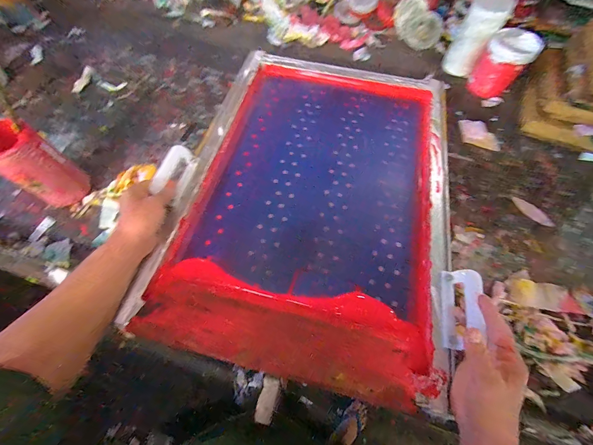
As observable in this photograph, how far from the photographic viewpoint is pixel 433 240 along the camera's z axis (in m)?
0.483

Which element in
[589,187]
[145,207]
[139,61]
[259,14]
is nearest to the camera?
[145,207]

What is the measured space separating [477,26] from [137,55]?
3.229 ft

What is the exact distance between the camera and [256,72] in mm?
717

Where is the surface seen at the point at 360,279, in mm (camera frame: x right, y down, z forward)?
(116, 105, 480)

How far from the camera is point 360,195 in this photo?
1.842 ft

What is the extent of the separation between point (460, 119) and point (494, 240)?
35.6 centimetres

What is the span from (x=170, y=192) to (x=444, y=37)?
98.8cm

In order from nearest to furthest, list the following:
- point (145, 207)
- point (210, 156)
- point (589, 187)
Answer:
point (145, 207) → point (210, 156) → point (589, 187)

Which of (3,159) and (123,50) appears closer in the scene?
(3,159)

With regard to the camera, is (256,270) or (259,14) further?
(259,14)

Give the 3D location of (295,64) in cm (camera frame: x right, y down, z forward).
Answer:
(-0.4, -45.5, 75.7)

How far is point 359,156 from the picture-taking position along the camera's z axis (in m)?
0.609

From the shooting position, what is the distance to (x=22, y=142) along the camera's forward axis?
1.522ft

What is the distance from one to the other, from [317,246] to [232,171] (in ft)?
0.809

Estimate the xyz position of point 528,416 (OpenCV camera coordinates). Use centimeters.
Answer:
(42.1, 35.2, 47.7)

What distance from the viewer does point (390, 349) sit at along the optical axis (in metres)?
0.410

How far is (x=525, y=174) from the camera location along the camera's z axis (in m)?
0.649

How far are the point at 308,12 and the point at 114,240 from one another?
964 mm

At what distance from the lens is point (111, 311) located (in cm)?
40.0

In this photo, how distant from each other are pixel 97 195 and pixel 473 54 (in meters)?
1.045

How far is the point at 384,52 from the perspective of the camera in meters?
0.864

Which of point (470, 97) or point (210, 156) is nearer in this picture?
point (210, 156)
